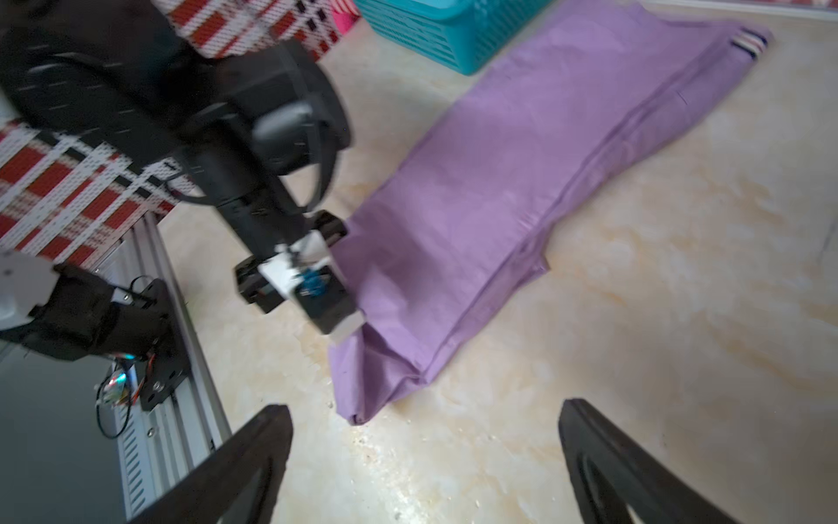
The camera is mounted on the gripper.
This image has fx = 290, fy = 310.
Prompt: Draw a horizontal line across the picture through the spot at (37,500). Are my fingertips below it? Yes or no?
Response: No.

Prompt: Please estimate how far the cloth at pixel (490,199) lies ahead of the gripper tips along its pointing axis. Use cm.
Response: 26.1 cm.

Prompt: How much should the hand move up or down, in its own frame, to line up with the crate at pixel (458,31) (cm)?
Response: 16.5 cm up.

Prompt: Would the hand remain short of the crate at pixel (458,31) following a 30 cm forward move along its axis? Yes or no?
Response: Yes.

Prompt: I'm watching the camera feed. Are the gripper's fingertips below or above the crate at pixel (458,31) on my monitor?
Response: Below.

